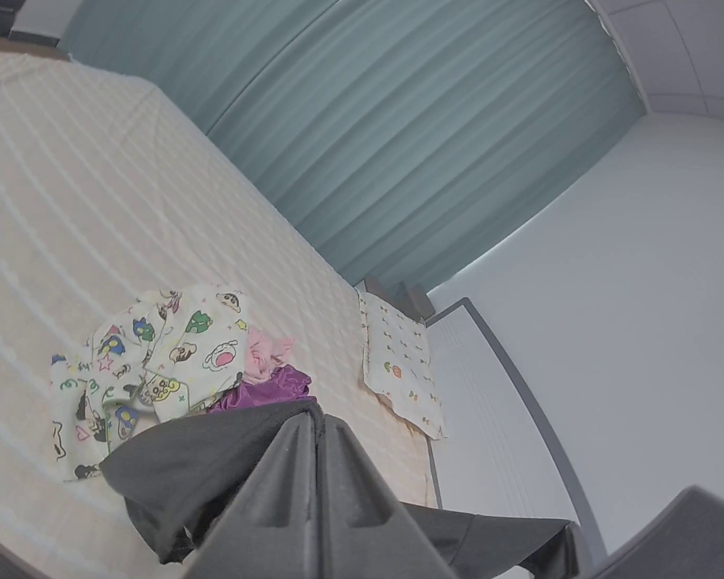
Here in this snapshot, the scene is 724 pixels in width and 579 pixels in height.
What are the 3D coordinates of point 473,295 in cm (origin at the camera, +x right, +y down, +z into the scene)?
(63.2, 3.6, 151.6)

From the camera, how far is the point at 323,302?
3.347 ft

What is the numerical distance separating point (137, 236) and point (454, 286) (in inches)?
64.56

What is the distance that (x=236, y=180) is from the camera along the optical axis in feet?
3.42

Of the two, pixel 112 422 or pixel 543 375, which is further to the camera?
pixel 543 375

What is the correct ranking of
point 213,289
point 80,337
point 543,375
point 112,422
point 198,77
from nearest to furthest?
point 112,422, point 80,337, point 213,289, point 543,375, point 198,77

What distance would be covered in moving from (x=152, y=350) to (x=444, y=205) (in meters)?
1.62

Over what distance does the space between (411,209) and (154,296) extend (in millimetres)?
1469

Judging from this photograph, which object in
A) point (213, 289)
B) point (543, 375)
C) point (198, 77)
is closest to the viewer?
point (213, 289)

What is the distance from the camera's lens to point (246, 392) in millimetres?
403

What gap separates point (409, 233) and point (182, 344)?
1.51m

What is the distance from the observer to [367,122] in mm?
1346

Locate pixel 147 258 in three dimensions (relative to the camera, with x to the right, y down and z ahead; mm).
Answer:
(-424, -60, 434)

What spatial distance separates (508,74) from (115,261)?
1.96 metres

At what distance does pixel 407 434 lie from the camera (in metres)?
0.94

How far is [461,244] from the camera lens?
1726 millimetres

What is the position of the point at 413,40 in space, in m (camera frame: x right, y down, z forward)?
(0.336, -1.321, 1.133)

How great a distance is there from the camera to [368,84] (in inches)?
49.11

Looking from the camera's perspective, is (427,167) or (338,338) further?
(427,167)

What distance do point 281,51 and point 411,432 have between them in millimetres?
1924

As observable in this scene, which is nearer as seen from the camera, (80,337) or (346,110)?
(80,337)

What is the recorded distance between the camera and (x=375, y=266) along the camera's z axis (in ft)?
5.84

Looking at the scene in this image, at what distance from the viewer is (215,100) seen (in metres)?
1.20
